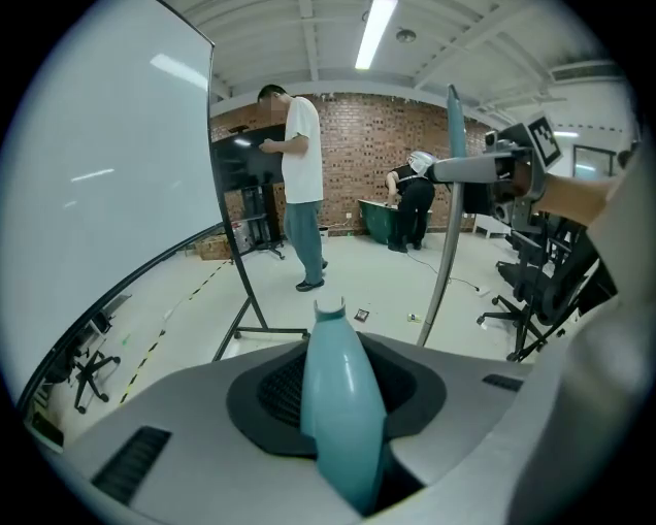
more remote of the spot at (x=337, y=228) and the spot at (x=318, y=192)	The spot at (x=337, y=228).
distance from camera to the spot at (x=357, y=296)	1.31 m.
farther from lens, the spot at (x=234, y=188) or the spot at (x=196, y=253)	The spot at (x=196, y=253).
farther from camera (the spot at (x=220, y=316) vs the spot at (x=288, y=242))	The spot at (x=288, y=242).
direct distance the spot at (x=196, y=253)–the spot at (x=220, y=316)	2.13 m.
